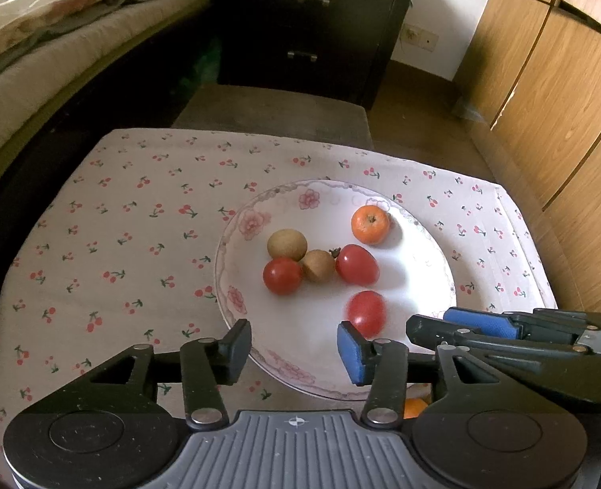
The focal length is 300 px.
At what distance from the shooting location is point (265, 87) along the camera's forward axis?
2.977ft

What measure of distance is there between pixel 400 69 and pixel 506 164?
0.656m

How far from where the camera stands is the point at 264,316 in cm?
20.3

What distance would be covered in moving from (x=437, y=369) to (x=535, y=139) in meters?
0.999

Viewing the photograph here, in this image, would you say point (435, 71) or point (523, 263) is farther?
point (435, 71)

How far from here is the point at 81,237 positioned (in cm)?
22.0

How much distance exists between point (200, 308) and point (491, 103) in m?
1.224

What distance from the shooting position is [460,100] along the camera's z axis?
1113 mm

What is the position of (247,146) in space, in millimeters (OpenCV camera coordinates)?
(-60, -113, 327)

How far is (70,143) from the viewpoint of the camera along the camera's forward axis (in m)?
0.267

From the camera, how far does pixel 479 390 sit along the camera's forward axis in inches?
2.40

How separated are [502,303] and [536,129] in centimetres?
80.2

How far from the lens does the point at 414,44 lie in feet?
3.463

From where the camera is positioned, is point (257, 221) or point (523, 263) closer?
point (257, 221)

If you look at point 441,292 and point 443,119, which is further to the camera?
point 443,119

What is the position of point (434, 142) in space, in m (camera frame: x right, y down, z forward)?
(0.492, -0.376, 0.971)

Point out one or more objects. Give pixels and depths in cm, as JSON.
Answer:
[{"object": "white flowered plate", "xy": [425, 265], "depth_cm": 24.2}, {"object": "cherry-print tablecloth", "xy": [118, 237], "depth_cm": 23.0}]

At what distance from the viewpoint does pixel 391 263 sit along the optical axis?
0.255 m
